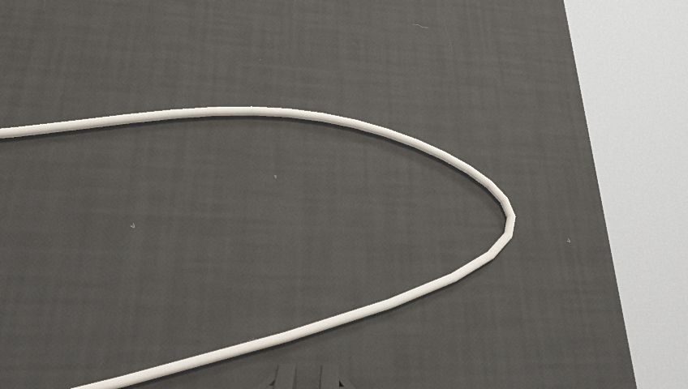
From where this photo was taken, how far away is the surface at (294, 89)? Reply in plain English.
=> Maybe 0.216 m.
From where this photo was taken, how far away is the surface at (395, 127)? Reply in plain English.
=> Maybe 0.220 m.
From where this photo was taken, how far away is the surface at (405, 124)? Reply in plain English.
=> Maybe 0.221 m.
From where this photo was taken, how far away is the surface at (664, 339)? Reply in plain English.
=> Maybe 1.042 m.
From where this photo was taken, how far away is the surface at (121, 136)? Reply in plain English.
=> Maybe 0.195 m.
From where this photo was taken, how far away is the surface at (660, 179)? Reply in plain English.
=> Maybe 1.174 m.
